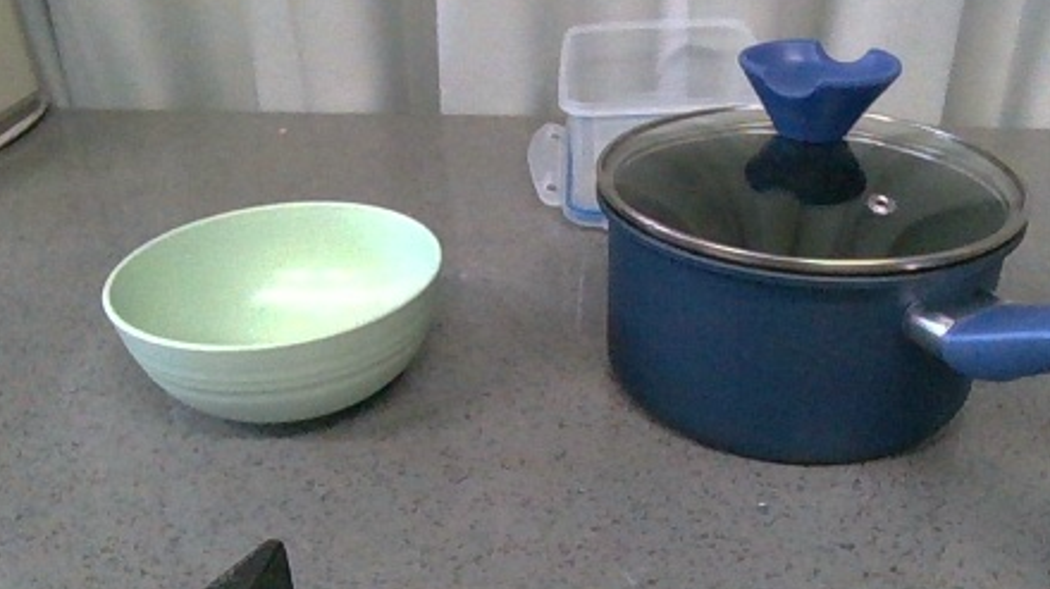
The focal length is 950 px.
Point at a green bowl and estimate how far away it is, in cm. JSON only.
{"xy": [275, 308], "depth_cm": 43.8}
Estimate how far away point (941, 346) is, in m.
0.310
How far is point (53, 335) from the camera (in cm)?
45.1
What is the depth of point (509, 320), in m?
0.459
